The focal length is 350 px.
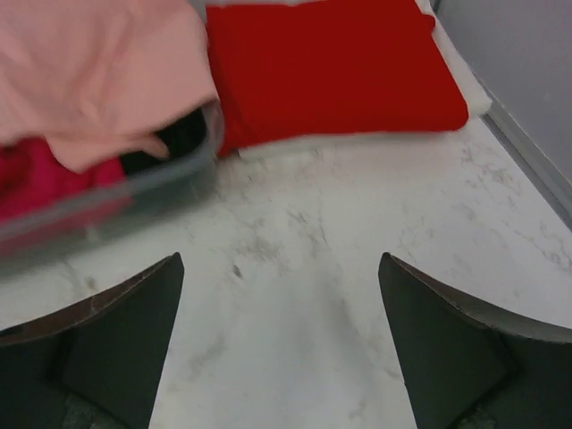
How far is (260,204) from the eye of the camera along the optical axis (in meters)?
0.331

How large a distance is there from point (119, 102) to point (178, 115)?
0.054 meters

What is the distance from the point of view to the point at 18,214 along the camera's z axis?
0.878ft

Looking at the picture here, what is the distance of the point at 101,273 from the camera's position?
12.14 inches

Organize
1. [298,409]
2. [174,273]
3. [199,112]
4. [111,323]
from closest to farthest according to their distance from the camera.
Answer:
[111,323], [174,273], [298,409], [199,112]

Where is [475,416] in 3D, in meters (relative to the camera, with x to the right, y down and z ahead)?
(0.042, 0.045, 0.077)

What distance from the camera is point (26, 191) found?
10.90 inches

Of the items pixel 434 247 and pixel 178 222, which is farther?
pixel 178 222

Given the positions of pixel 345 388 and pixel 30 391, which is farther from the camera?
pixel 345 388

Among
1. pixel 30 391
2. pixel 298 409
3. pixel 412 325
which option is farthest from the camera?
pixel 298 409

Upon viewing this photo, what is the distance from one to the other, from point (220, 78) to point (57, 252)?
0.219m

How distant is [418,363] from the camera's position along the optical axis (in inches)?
4.26

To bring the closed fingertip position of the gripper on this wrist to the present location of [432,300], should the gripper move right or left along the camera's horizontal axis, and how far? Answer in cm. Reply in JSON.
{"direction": "right", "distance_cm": 4.3}

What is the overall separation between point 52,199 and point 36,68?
0.359 feet

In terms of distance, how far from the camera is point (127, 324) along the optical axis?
0.097 m

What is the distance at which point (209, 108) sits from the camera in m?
0.278

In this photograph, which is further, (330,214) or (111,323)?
(330,214)

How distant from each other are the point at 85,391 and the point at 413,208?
0.947ft

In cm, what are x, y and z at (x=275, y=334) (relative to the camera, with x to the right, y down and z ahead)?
(-0.7, 9.1, 26.7)

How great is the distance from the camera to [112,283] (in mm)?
302

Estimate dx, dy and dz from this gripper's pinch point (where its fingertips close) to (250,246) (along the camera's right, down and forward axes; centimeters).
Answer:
(-2.8, 0.6, 16.0)

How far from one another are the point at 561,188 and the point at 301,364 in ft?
0.928

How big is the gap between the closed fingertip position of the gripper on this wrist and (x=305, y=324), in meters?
0.137

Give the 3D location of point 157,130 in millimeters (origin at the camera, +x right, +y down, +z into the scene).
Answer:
(-111, -74, 305)

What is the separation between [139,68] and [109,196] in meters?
0.127

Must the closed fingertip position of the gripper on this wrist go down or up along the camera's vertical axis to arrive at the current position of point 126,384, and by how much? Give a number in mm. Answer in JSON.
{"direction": "down", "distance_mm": 27}

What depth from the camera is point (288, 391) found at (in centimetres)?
24.6
